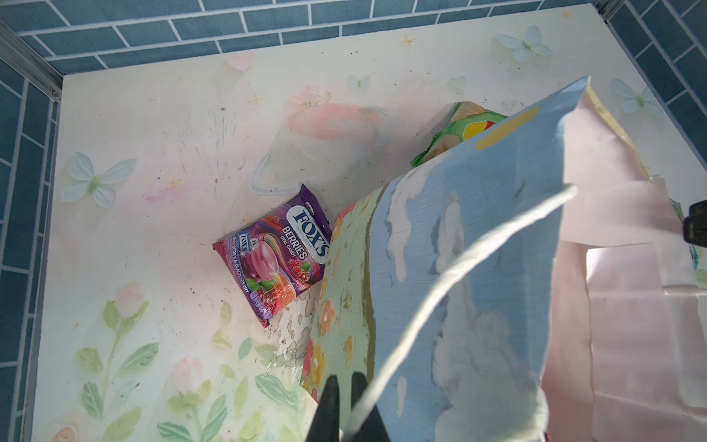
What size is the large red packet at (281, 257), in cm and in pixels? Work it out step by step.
True size ≈ 14.5 cm
Edge pixels: (239, 285), (329, 226)
Apparent size = sqrt((329 - 239)^2 + (285 - 226)^2) = 108 px
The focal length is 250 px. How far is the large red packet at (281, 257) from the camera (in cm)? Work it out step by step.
Depth = focal length * true size / apparent size = 250 * 14.5 / 108 = 33.6 cm
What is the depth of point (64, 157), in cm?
40.4
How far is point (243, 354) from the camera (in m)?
0.336
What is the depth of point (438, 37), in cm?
51.2
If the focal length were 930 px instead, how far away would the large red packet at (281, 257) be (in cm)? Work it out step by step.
Depth = focal length * true size / apparent size = 930 * 14.5 / 108 = 124.9 cm
